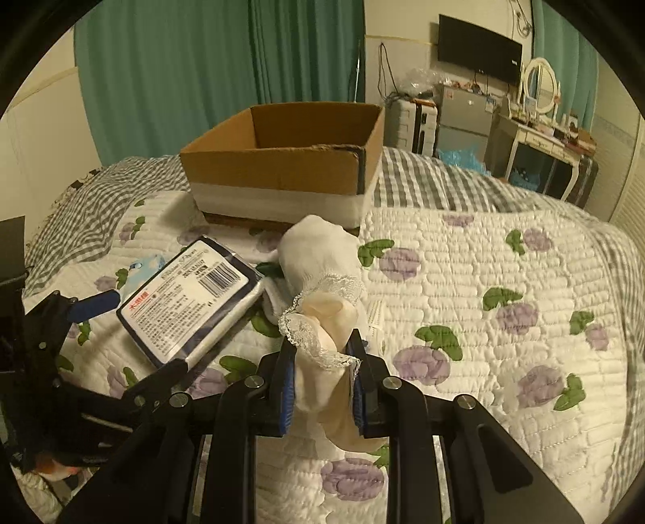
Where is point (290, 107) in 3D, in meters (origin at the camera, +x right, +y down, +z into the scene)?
(-0.047, -0.249, 0.318)

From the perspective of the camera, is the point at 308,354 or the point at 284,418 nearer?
the point at 284,418

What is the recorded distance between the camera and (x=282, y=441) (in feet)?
0.469

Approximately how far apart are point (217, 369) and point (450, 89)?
1762mm

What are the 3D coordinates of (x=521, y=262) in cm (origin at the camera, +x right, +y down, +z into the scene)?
(22.8, -1.0, 21.5)

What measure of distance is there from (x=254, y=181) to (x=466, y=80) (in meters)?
2.006

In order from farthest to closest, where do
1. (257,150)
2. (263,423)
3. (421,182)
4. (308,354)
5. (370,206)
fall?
(421,182), (370,206), (257,150), (308,354), (263,423)

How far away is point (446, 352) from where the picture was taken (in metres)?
0.183

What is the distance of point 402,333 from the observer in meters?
0.204

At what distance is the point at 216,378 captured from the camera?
0.584ft

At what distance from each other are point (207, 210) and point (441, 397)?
1.045 ft

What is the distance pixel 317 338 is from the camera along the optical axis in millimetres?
100

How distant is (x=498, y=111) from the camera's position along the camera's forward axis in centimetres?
123.3

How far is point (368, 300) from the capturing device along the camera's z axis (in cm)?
22.7

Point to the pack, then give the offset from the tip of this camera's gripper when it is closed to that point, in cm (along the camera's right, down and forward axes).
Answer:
(190,306), offset (-9.8, -1.0, 3.6)

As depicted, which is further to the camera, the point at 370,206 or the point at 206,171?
the point at 370,206

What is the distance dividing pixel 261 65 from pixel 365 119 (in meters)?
1.856

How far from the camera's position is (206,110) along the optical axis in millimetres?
1135
